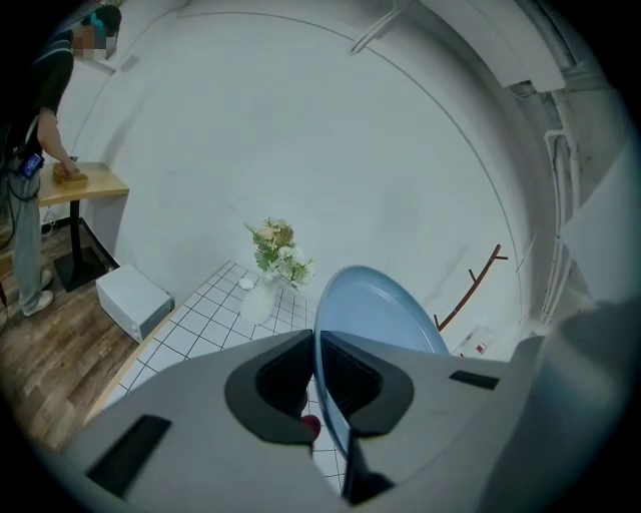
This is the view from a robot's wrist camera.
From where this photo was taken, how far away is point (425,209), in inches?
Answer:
around 27.0 inches
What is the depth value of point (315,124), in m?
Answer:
around 0.533 metres
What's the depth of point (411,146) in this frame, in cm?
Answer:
around 57.8 centimetres
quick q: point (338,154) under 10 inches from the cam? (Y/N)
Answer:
N
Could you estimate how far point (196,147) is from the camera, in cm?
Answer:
around 51.1 centimetres
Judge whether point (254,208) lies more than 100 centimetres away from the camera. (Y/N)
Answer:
N
